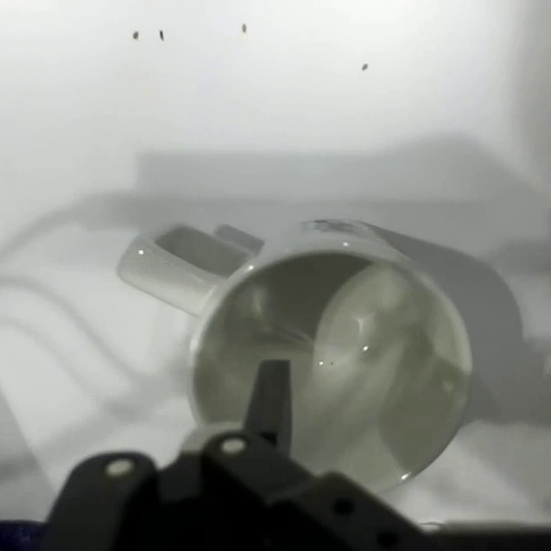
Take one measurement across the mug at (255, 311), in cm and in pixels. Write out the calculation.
Actual span ≈ 12.2 cm
Endpoints: (124, 254), (464, 403)
Span in pixels = sqrt((464 - 124)^2 + (403 - 254)^2) = 371 px
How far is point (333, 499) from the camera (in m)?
0.093
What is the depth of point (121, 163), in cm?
26.8
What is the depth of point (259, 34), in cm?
25.4
